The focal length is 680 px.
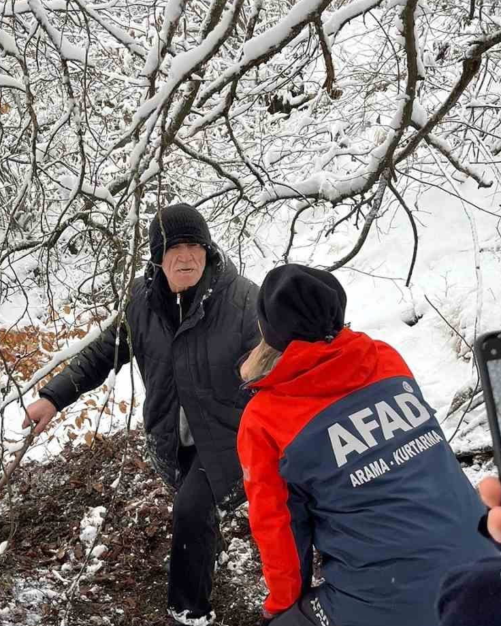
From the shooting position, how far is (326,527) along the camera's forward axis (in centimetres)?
207

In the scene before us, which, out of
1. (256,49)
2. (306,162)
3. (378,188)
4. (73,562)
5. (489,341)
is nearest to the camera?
(489,341)

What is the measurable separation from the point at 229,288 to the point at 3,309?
33.9 feet

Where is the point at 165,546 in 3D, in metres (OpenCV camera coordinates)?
(-0.49, 1.34, 3.87)

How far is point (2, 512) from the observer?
3.99m

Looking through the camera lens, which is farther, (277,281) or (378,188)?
(378,188)

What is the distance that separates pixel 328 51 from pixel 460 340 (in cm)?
440

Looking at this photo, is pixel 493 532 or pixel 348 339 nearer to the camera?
pixel 493 532

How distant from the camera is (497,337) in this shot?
3.77 feet

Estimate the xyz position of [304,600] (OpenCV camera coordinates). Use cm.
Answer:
(17, 90, 217)

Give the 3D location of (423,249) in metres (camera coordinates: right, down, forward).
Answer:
(1.92, -0.72, 7.97)

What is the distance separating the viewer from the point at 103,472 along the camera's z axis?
4809mm

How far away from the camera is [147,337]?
292cm

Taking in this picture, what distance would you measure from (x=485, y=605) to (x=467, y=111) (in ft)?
17.4

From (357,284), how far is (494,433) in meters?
7.30

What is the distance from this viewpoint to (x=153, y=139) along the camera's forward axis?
8.62 ft

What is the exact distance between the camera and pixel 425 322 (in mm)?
6971

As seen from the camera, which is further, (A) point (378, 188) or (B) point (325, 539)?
(A) point (378, 188)

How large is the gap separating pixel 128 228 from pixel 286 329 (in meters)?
0.79

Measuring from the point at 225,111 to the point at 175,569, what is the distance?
1.88 metres

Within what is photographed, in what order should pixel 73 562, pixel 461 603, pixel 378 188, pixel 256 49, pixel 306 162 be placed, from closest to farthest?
pixel 461 603
pixel 256 49
pixel 378 188
pixel 73 562
pixel 306 162

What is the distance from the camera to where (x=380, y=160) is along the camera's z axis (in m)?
2.77

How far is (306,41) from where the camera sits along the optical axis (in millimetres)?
3116
